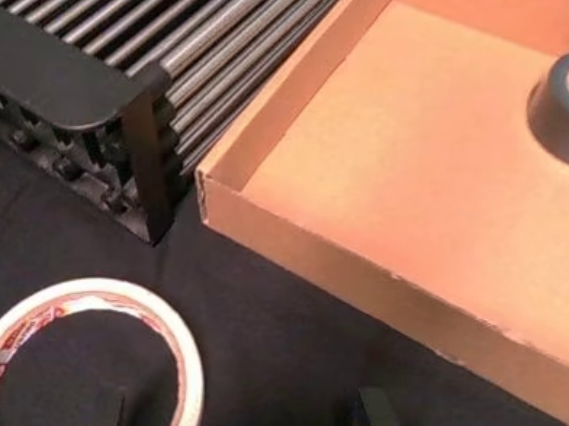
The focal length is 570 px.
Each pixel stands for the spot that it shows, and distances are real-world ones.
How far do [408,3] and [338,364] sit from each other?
0.234m

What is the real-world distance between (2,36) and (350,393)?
0.187 metres

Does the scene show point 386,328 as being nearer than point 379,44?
Yes

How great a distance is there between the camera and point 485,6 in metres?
0.335

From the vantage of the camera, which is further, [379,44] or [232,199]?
[379,44]

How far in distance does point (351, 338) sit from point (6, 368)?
14.0 cm

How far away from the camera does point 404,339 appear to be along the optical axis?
234mm

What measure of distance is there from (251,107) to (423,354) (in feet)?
0.408

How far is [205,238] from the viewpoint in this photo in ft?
0.845

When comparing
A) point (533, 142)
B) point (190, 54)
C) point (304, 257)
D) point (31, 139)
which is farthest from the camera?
point (533, 142)

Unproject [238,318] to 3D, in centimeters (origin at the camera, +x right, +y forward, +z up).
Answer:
(-1.9, 23.6, -4.4)

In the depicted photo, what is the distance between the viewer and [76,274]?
0.800 feet

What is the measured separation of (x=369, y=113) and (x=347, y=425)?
16.1 centimetres

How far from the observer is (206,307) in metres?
0.238

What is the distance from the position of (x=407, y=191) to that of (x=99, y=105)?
15.2 centimetres

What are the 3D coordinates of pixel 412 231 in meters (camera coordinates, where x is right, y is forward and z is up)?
(0.057, 0.264, -0.008)

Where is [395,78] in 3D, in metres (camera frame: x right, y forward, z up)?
(0.059, 0.321, 0.073)

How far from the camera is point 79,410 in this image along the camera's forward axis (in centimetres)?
20.9

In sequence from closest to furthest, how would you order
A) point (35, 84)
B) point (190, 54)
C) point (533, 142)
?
point (35, 84)
point (190, 54)
point (533, 142)

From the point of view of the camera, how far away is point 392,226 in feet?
0.870

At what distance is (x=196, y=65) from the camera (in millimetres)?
229

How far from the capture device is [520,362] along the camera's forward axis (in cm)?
20.6

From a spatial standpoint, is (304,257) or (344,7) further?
(344,7)
